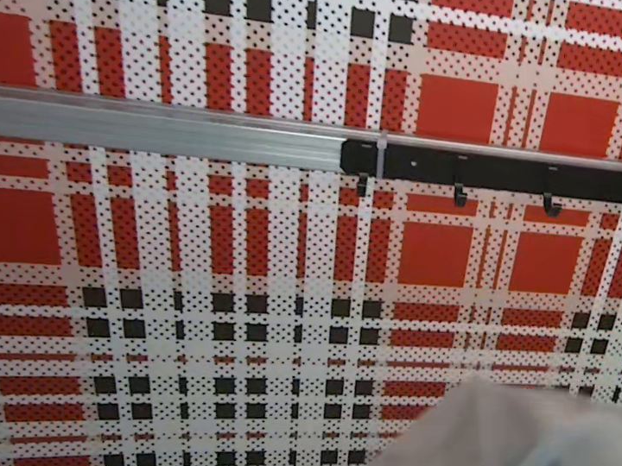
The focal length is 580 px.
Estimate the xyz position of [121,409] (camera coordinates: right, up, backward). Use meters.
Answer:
(-0.174, -0.163, -0.718)

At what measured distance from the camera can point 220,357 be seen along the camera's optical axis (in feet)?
2.214

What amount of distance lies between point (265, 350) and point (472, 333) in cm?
21.3

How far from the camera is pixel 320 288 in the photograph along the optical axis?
61.9 centimetres

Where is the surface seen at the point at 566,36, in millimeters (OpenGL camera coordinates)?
(210, 155, -444)

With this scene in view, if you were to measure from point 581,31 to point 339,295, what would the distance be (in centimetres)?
34.0

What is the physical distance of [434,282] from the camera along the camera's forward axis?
59.9 centimetres

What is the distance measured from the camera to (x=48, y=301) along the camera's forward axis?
65.8 centimetres

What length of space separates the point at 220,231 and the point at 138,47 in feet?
0.548

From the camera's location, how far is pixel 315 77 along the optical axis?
1.646 ft

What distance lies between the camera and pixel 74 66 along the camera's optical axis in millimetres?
532

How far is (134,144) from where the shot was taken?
0.548m

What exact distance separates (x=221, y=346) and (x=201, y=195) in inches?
6.44

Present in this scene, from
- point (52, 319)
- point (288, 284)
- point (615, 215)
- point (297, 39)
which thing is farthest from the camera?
point (52, 319)

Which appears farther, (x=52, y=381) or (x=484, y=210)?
(x=52, y=381)

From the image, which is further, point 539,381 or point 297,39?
point 539,381

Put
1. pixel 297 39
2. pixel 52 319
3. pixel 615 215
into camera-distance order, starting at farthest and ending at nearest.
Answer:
pixel 52 319, pixel 615 215, pixel 297 39

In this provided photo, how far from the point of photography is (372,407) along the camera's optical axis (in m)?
0.693

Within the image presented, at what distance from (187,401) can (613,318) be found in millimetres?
459

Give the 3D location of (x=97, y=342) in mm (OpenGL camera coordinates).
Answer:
(-187, -92, -677)

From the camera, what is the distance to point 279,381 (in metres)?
0.685

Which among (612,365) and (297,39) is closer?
(297,39)

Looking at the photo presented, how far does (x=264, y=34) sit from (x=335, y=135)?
9.4 centimetres
